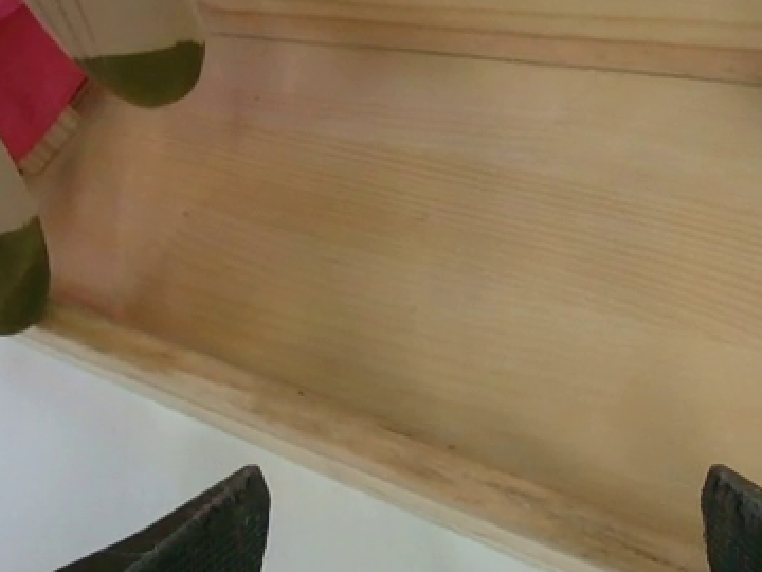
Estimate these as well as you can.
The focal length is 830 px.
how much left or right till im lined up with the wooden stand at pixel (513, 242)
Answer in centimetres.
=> 1 to the right
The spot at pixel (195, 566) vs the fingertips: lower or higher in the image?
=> lower
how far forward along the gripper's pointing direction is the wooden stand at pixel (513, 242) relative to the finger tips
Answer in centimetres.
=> 19
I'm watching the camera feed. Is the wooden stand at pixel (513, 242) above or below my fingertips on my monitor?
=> above
